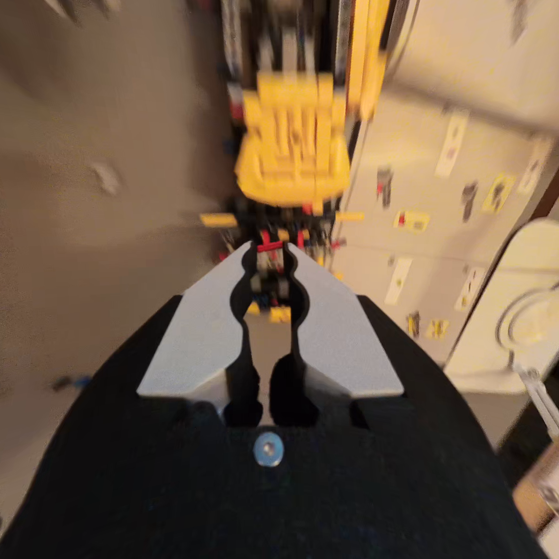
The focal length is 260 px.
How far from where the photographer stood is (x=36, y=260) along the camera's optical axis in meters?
0.200

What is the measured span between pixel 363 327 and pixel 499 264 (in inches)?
11.82

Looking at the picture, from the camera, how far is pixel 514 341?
1.085 feet

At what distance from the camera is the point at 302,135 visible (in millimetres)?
145

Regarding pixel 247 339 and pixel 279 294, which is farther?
pixel 279 294

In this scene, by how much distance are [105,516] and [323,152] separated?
6.49 inches

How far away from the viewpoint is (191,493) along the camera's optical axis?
0.147 feet

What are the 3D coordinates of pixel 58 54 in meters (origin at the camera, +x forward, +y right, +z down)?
(0.156, -0.142, -0.144)

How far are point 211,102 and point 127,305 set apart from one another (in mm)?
183

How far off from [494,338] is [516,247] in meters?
0.121

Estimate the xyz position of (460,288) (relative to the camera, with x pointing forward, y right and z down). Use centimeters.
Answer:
(29.4, 20.2, 1.0)

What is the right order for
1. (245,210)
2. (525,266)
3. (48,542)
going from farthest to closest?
(525,266) → (245,210) → (48,542)

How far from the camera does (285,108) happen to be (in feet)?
0.450

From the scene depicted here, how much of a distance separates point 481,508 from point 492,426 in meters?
0.500

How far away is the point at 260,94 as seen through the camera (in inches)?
5.19

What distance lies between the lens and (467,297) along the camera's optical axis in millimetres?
301

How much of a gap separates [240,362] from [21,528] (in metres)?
0.047

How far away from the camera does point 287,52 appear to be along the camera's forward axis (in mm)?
143

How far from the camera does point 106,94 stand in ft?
0.554

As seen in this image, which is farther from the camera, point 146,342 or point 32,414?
point 32,414

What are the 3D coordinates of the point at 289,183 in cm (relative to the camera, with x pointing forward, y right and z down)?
(15.4, 0.6, -5.8)

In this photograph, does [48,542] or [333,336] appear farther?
[333,336]

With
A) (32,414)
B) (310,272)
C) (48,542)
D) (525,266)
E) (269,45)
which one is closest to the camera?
(48,542)
